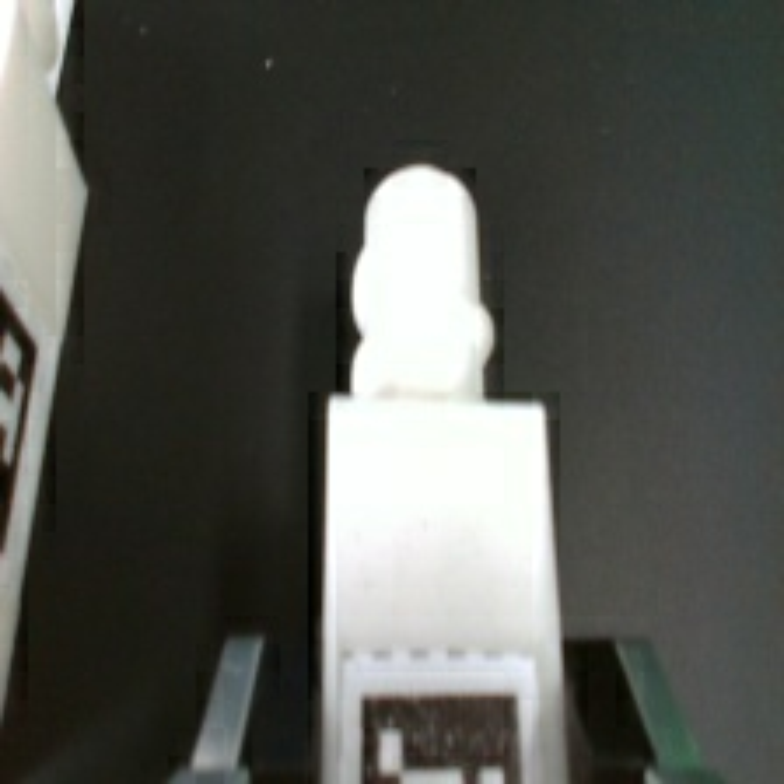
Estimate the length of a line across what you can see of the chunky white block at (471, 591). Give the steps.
Physical size ≈ 2.6 cm
Edges: (327, 591), (554, 591)
Size in the image = 554 - 327 = 227 px
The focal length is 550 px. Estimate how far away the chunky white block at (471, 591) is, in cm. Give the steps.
Depth = focal length × physical size / size in the image = 550 × 2.6 / 227 = 6.3 cm
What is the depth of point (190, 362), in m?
0.102
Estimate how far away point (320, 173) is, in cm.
11.5
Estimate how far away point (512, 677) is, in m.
0.062
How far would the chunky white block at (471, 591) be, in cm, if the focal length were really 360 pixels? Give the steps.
Depth = focal length × physical size / size in the image = 360 × 2.6 / 227 = 4.1 cm
